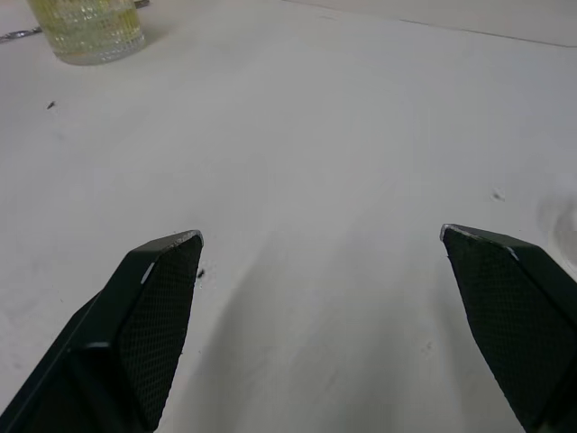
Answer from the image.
distance camera the spot at pixel x=225, y=399 about 10.2 centimeters
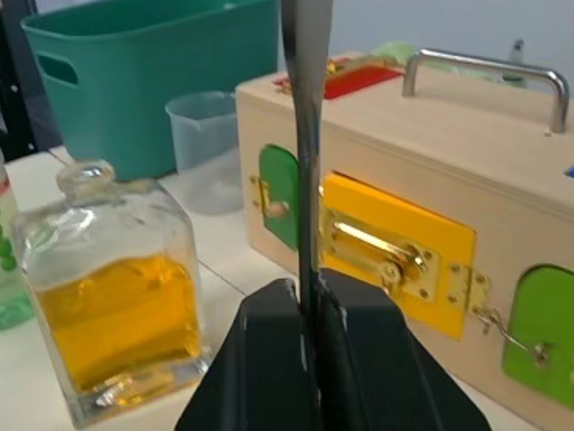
distance camera the spot at pixel x=341, y=301 about 7.8 centimeters
